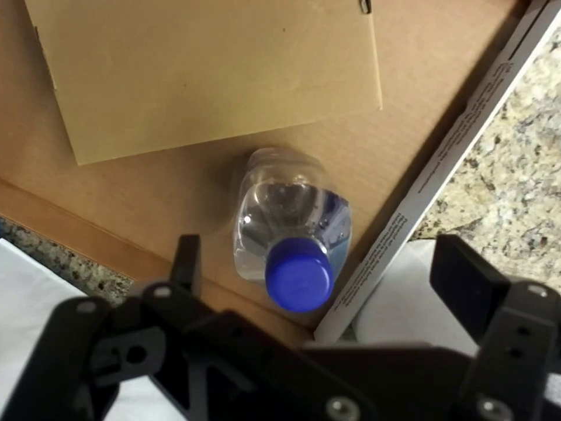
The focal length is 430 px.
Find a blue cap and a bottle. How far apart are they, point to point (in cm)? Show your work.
Blue cap: at (301, 282), depth ≈ 18.6 cm
Bottle: at (283, 213), depth ≈ 22.3 cm
Gap across the image ≈ 3.0 cm
Depth gap = 22.3 − 18.6 = 3.7 cm
Straight-line distance = √(gap across the image² + depth gap²) = √(3.0² + 3.7²) = 4.8 cm
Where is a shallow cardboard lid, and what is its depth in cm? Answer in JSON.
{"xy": [144, 201], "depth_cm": 36.7}
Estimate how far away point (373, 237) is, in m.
0.366
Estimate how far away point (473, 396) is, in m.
0.073
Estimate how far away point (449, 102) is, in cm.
33.2
